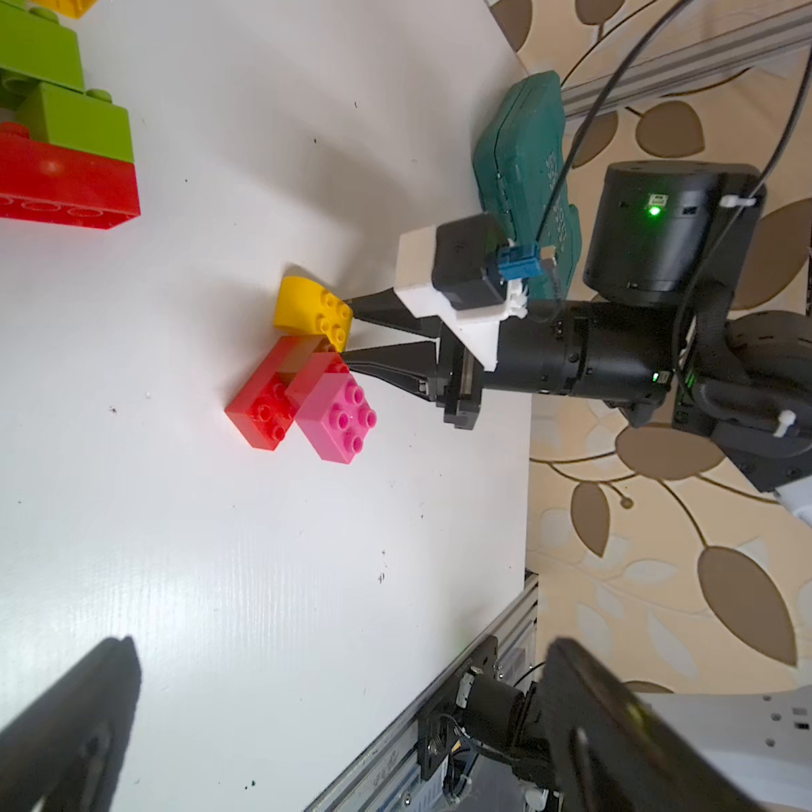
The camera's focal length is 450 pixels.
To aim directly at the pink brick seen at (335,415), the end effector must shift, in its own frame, down.
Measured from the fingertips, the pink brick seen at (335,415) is 15.7 centimeters away.
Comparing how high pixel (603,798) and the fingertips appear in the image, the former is lower.
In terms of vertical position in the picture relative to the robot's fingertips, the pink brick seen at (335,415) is further up.
